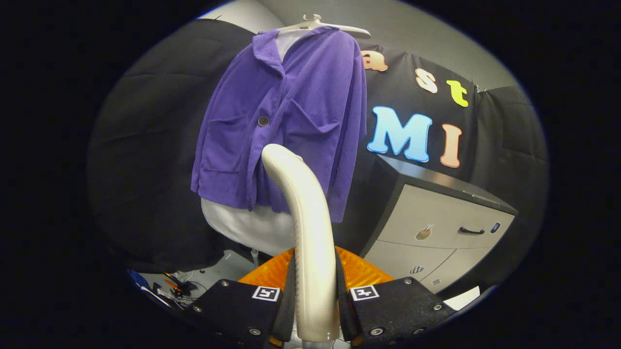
measured depth of point column 213, row 187 (millimeters)	327
measured depth of point column 340, row 101 (millimeters)	267
measured depth of point column 412, row 139 (millimeters)	730
measured depth of point column 426, row 114 (millimeters)	680
measured depth of point column 419, row 141 (millimeters)	721
measured depth of point column 338, row 166 (millimeters)	311
depth reading for point column 314, row 255 (millimeters)	101
range point column 426, row 114 to point column 340, row 101 (millimeters)	769
